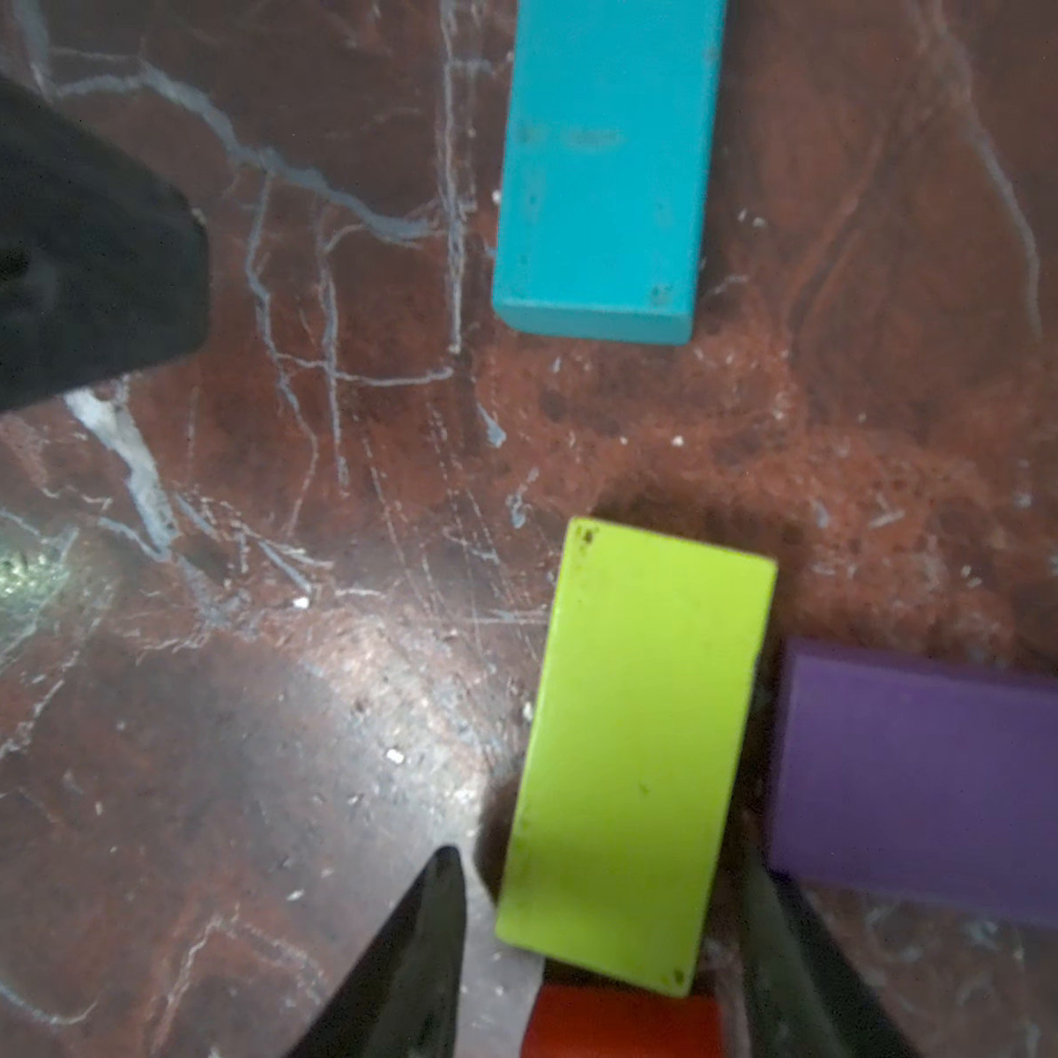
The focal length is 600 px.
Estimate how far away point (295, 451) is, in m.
0.11
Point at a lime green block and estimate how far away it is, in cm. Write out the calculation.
Location: (639, 733)
Edges: (588, 970), (675, 537)
Size in pixels = √((675 − 588)² + (970 − 537)²) = 442 px
Actual size ≈ 6.0 cm
Depth = focal length × actual size / size in pixels = 600 × 6.0 / 442 = 8.1 cm
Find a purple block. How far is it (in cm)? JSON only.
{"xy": [1024, 797], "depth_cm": 7.8}
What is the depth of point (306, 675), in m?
0.11
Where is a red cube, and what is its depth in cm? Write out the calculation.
Location: (622, 1021)
Edges: (530, 1020), (721, 1020)
Size in pixels = 721 − 530 = 191 px
Actual size ≈ 3.0 cm
Depth = focal length × actual size / size in pixels = 600 × 3.0 / 191 = 9.4 cm
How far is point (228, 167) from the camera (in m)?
0.11
